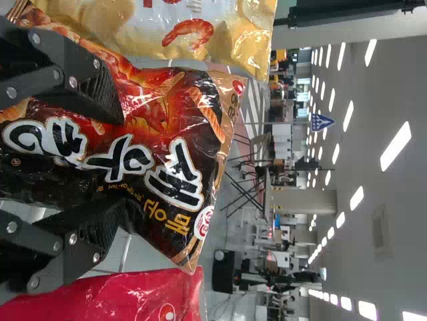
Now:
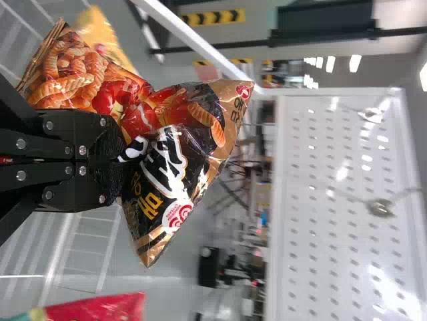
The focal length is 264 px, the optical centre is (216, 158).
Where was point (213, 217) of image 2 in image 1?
[226, 219]
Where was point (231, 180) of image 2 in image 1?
[242, 181]
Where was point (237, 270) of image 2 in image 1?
[255, 274]
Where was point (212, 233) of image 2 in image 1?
[225, 236]
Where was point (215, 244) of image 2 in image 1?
[228, 248]
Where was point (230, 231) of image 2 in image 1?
[243, 235]
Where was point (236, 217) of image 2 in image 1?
[249, 220]
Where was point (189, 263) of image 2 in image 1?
[203, 268]
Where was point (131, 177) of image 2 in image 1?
moved
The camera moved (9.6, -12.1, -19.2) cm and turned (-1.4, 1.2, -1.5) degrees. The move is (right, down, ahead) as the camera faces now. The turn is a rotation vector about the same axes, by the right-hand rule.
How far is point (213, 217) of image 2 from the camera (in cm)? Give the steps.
Match in image 1: (226, 219)
Lens distortion: small
Without the rotation = (226, 219) rotated by (1.4, -1.2, 1.5) degrees = (219, 212)
Parallax in x = 219 - 213 = 6 px, too small to triangulate
Depth by eye: about 472.5 cm
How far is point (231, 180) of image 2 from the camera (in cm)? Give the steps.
Match in image 1: (242, 181)
Lens distortion: small
Without the rotation = (242, 181) rotated by (1.4, -1.2, 1.5) degrees = (236, 175)
Parallax in x = 236 - 231 = 5 px, too small to triangulate
Depth by eye: about 557.7 cm
